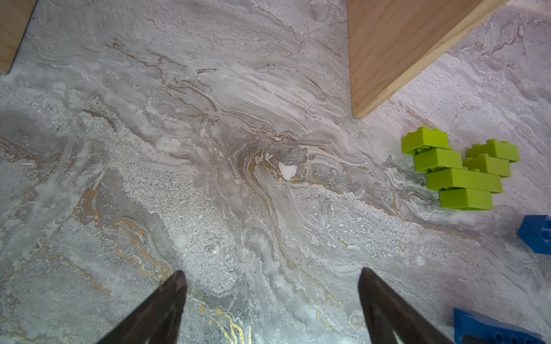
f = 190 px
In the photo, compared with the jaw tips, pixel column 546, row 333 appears lower.
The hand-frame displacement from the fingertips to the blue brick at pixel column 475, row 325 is 0.200 m right, 0.128 m down and 0.042 m forward.
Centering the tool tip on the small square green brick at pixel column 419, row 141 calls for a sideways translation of 0.168 m right.
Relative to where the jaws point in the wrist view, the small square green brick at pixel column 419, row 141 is 0.014 m up.
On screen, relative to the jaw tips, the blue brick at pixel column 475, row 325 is lower.
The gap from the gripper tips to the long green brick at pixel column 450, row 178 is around 0.233 m.
